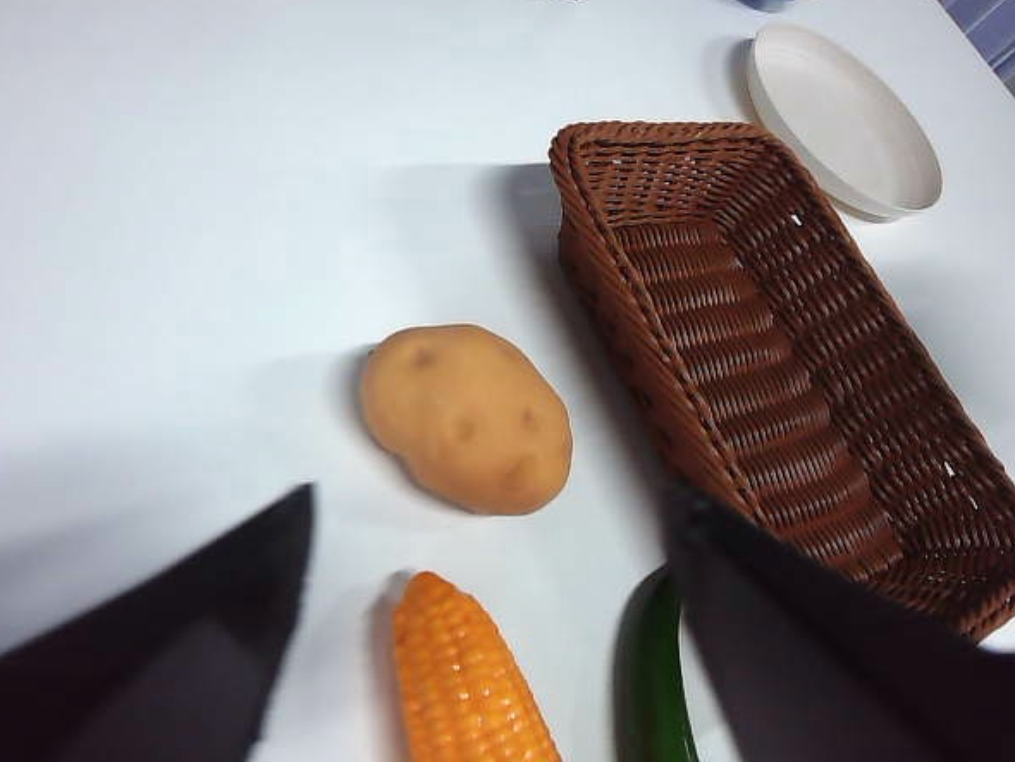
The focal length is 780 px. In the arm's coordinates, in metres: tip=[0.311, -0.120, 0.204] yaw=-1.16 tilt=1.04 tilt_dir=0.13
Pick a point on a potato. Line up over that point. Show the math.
Potato: pixel (465, 417)
Where the gripper would land: (268, 714)
Gap right in the image ≈ 0.044 m
Gap up in the image ≈ 0.093 m
Image right, in the arm's axes = (cos(yaw), sin(yaw)) = (cos(-1.16), sin(-1.16)) = (0.399, -0.917)
Image up, in the arm's axes = (-sin(yaw), cos(yaw)) = (0.917, 0.399)
Move = gap right * image right + gap up * image up = 0.044 * (0.399, -0.917) + 0.093 * (0.917, 0.399) = (0.103, -0.003) m
New position = tip + move = (0.311, -0.120) + (0.103, -0.003) = (0.414, -0.123) m
Distance to move = sqrt(0.103^2 + (-0.003)^2) = 0.103 m
Lined up before the move (within 0.02 m)? 0.103 >= 0.02, so no
